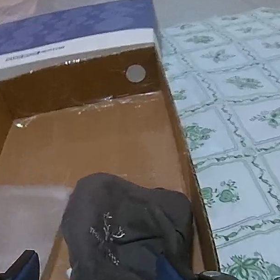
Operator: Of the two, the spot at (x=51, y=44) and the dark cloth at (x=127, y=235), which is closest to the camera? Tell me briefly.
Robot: the dark cloth at (x=127, y=235)
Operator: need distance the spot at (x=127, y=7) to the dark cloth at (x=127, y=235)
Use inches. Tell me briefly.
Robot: I'd say 19.6 inches.
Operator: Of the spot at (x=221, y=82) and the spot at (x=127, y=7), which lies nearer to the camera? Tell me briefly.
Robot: The spot at (x=221, y=82) is the nearer one.
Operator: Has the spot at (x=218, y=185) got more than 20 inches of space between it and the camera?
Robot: no
